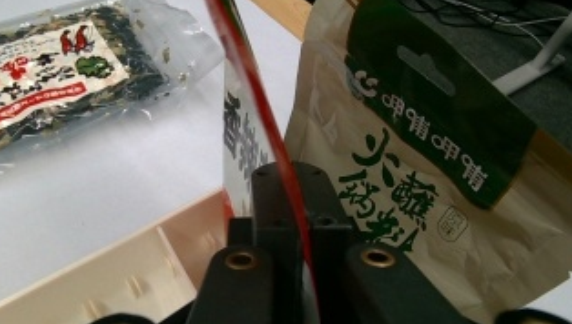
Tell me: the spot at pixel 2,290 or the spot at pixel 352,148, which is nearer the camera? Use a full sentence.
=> Measured from the camera, the closer of the spot at pixel 2,290 and the spot at pixel 352,148 is the spot at pixel 352,148.
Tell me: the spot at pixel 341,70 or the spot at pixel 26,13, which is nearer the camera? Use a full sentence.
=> Measured from the camera, the closer of the spot at pixel 341,70 and the spot at pixel 26,13 is the spot at pixel 341,70.
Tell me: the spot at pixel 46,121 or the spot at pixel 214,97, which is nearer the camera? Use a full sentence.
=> Measured from the camera, the closer of the spot at pixel 46,121 and the spot at pixel 214,97 is the spot at pixel 46,121.
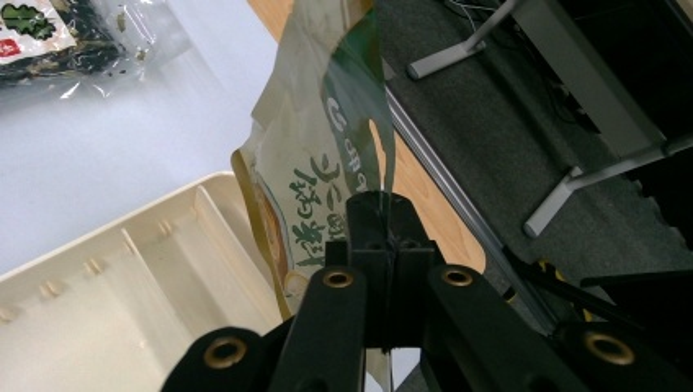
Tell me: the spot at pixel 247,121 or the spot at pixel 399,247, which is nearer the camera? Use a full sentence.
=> Measured from the camera, the closer of the spot at pixel 247,121 and the spot at pixel 399,247 is the spot at pixel 399,247.
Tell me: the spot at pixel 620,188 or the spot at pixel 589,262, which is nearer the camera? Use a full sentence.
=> Measured from the camera, the closer of the spot at pixel 620,188 and the spot at pixel 589,262 is the spot at pixel 589,262.
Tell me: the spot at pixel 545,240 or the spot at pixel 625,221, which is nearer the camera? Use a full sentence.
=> Measured from the camera, the closer of the spot at pixel 545,240 and the spot at pixel 625,221 is the spot at pixel 545,240.
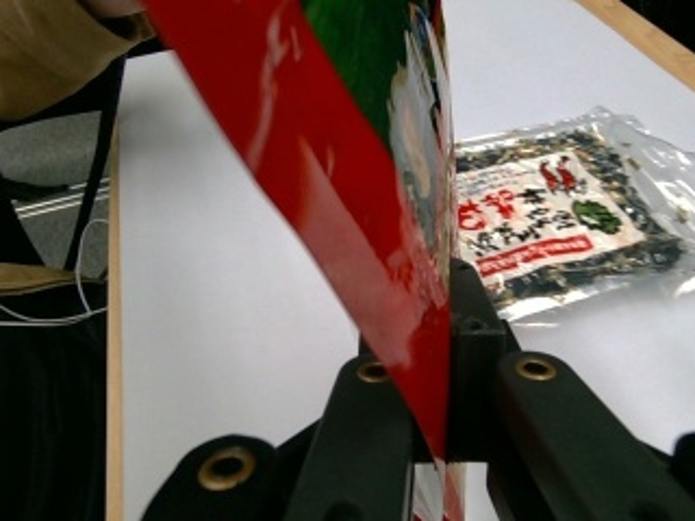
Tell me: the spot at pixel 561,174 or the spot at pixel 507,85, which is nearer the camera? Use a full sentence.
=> Measured from the camera, the closer of the spot at pixel 561,174 and the spot at pixel 507,85 is the spot at pixel 561,174.
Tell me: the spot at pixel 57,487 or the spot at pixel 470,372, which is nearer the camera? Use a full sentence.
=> Measured from the camera, the closer of the spot at pixel 57,487 and the spot at pixel 470,372 is the spot at pixel 470,372.
